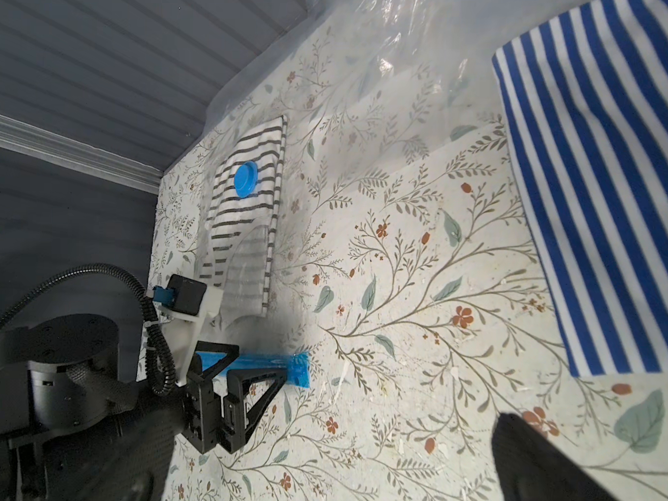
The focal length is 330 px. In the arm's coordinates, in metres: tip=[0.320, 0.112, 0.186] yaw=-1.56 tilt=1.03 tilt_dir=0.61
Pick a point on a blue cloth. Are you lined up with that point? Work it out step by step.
Blue cloth: pixel (662, 89)
Going straight down, the gripper lands at: (518, 396)
Gap right in the picture ≈ 0.097 m
Gap up in the picture ≈ 0.128 m
Picture right, in the arm's axes = (cos(yaw), sin(yaw)) = (cos(-1.56), sin(-1.56)) = (0.011, -1.000)
Picture up, in the arm's axes = (-sin(yaw), cos(yaw)) = (1.000, 0.011)
Move = gap right * picture right + gap up * picture up = 0.097 * (0.011, -1.000) + 0.128 * (1.000, 0.011) = (0.129, -0.096) m
Target = tip + move = (0.320, 0.112) + (0.129, -0.096) = (0.449, 0.016) m
Length of the move = sqrt(0.129^2 + (-0.096)^2) = 0.161 m
Lined up (within 0.02 m)? 0.161 >= 0.02, so no
